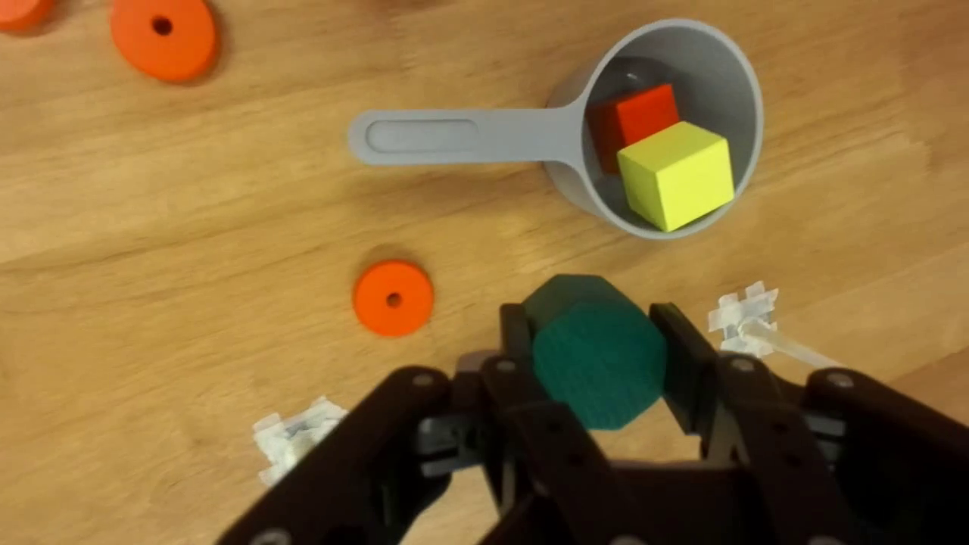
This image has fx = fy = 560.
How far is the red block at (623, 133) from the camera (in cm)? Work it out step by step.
Real size ~ 4.0 cm
Edges: (594, 142), (678, 117)
Size in pixels = sqrt((678 - 594)**2 + (142 - 117)**2) = 88 px
Depth = focal length * real size / size in pixels = 560 * 4.0 / 88 = 25.5 cm
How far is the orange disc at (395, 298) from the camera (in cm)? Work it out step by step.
Real size ~ 3.7 cm
Edges: (353, 298), (433, 298)
Size in pixels = 433 - 353 = 80 px
Depth = focal length * real size / size in pixels = 560 * 3.7 / 80 = 25.9 cm
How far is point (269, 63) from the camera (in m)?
0.231
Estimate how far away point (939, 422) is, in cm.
10.5
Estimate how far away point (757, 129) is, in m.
0.227
